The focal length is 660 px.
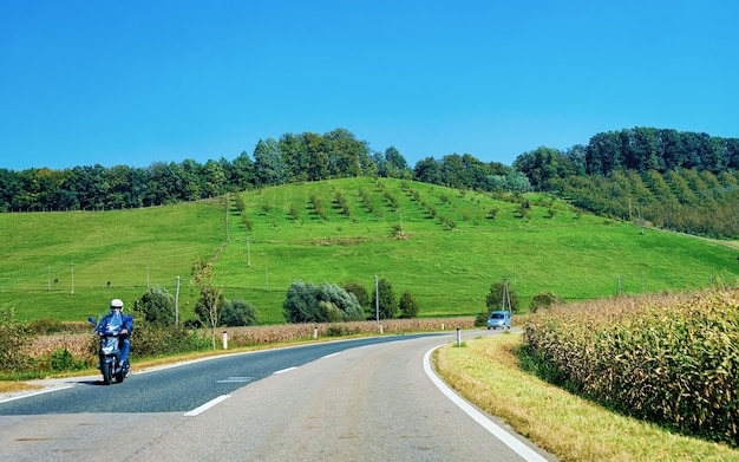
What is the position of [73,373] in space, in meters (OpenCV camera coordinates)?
(-8.20, 3.96, 18.17)

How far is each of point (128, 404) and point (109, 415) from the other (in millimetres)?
1159

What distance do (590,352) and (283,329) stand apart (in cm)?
3858

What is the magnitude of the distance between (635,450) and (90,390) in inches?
409

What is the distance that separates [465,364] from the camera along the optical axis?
18.2 metres

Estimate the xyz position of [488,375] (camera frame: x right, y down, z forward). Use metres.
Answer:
(2.73, 3.32, 15.10)

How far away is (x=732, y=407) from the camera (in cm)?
833

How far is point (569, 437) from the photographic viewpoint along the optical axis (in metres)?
7.20

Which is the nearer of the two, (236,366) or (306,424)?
(306,424)

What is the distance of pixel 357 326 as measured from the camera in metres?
61.3

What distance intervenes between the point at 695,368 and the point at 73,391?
1094 centimetres

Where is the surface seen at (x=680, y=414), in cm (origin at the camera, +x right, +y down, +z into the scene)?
(465, 273, 980)

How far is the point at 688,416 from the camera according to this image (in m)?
9.53

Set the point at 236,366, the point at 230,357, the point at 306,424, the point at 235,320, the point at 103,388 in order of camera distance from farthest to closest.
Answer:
the point at 235,320 → the point at 230,357 → the point at 236,366 → the point at 103,388 → the point at 306,424

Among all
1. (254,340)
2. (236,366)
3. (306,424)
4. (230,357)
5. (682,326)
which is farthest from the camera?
(254,340)

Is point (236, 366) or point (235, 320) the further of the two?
point (235, 320)

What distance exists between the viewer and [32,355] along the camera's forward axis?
2394 centimetres

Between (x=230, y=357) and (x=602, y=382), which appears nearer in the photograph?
(x=602, y=382)

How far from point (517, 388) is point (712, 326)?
3.80 m

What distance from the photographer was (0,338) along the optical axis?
20.2 metres

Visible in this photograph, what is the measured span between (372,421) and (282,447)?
2152mm

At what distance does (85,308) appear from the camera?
7850 cm

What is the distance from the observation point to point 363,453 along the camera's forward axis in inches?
267
